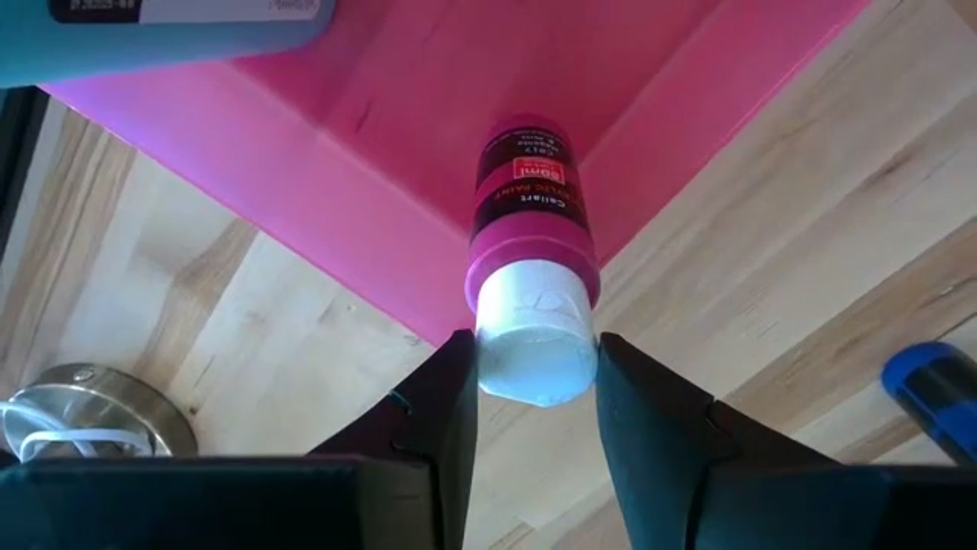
Carrying the pink tray at pixel <327, 135> to the white cap at pixel <535, 321> means a horizontal move to the right in the frame.
the depth move for the white cap at pixel <535, 321> to reach the pink tray at pixel <327, 135>, relative to the camera, is farther
Taking the blue bottle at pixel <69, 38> as reference, the white cap at pixel <535, 321> appears on the right side in the photo.
the depth move for the blue bottle to reach the pink tray at pixel <327, 135>, relative to the camera, is farther
